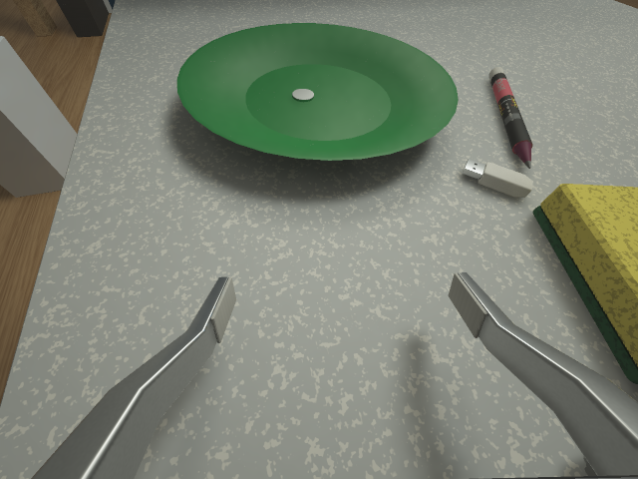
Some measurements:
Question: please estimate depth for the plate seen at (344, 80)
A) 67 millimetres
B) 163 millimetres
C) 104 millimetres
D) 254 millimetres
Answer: D

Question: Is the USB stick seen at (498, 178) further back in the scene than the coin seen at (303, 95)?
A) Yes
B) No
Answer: B

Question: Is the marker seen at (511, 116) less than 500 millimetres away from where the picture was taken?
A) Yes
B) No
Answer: A

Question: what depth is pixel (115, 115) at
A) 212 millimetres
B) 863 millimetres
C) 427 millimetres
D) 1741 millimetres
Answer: A

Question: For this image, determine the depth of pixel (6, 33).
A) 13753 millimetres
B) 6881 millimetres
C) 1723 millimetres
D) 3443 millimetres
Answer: C

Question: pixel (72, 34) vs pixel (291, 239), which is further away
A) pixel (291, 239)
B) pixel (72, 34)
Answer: B

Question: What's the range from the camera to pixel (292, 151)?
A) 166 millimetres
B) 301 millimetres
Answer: A

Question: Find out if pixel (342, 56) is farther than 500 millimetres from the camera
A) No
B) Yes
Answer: A

